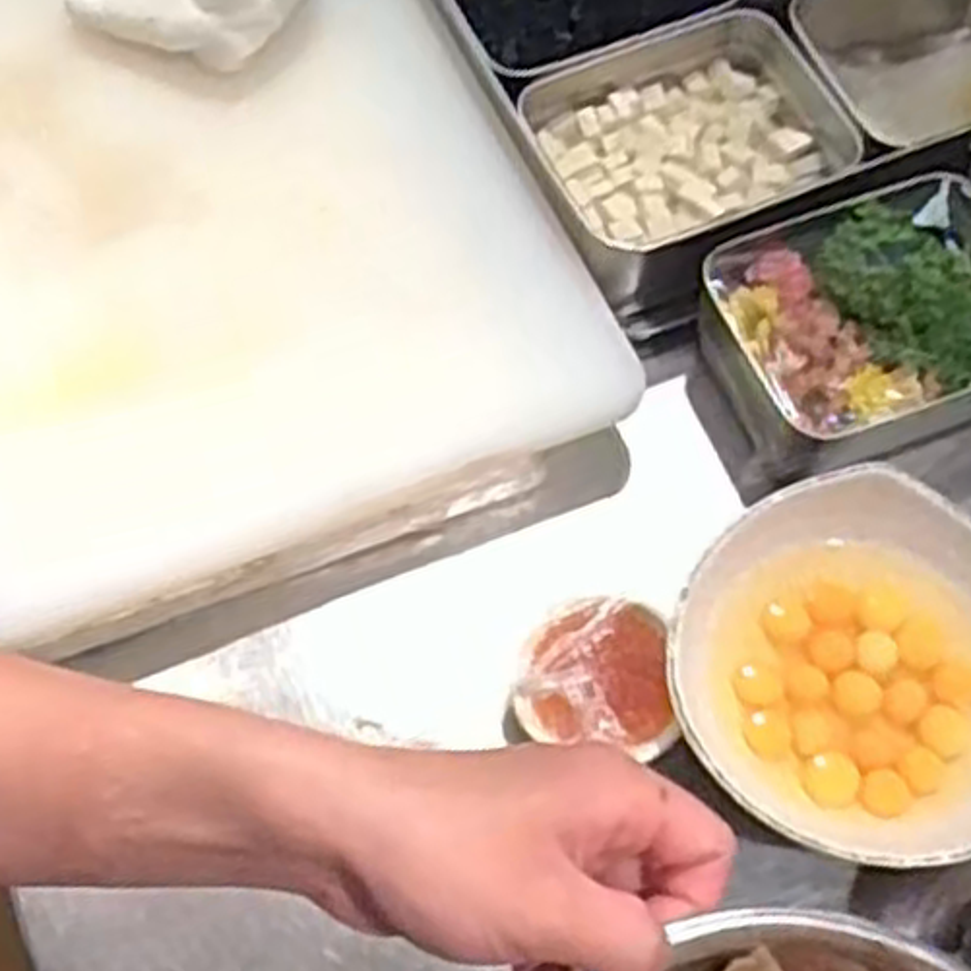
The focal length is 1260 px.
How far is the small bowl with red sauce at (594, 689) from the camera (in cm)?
50.0
